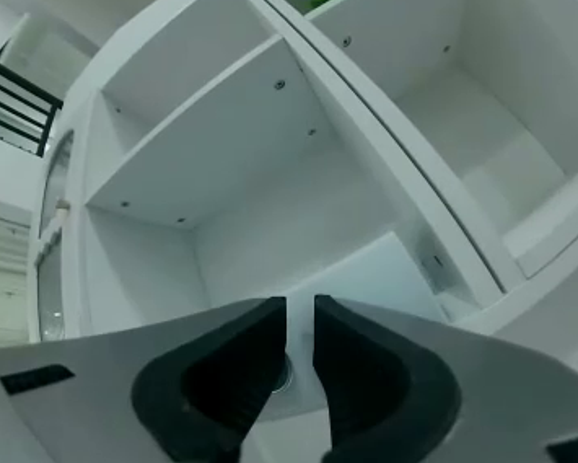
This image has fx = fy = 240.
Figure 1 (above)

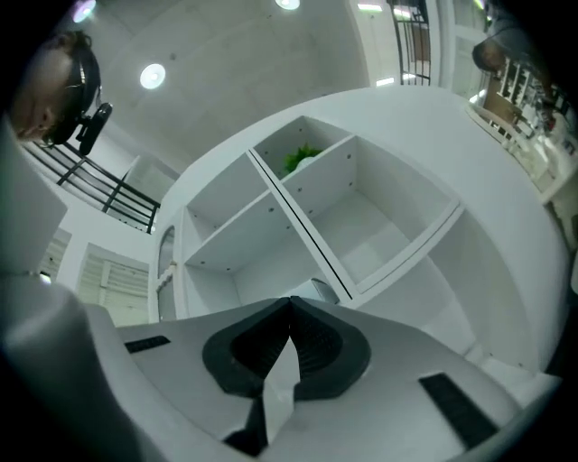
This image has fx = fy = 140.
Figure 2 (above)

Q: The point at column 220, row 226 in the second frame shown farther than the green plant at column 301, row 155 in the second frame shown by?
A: Roughly 27.6 cm
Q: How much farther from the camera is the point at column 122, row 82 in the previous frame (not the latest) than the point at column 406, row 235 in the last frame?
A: 7.0 cm
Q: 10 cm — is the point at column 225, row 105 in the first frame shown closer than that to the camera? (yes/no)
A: No
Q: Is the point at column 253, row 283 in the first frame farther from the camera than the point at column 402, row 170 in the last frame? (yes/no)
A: Yes
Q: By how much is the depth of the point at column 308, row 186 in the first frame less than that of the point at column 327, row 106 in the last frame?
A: 45.0 cm
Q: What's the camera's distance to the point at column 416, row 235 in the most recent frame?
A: Roughly 32.3 cm
